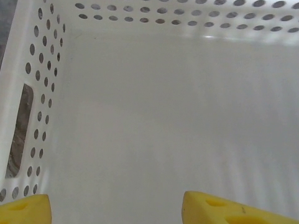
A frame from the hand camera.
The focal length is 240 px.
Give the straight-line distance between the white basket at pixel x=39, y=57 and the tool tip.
0.140 metres
